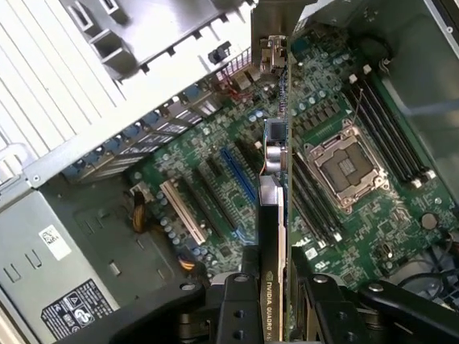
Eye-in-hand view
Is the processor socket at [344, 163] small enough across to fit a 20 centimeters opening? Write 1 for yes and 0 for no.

1

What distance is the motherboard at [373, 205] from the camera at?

approx. 0.391 meters

